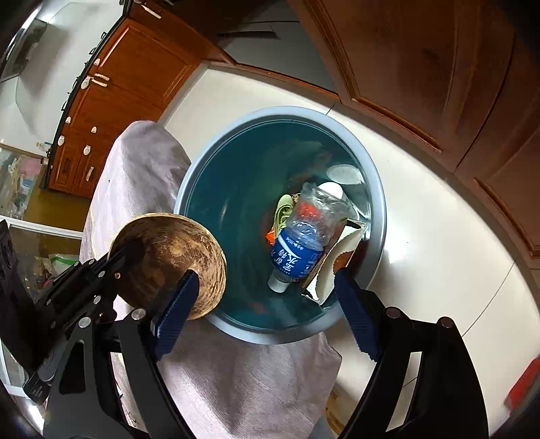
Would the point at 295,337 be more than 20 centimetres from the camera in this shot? Nope
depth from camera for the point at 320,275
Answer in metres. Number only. 0.204
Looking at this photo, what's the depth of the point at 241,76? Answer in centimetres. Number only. 91.0
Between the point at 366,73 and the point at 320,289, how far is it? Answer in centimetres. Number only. 41.1
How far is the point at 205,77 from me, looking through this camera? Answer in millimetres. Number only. 1122
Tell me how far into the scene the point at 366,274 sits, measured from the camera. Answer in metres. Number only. 0.129
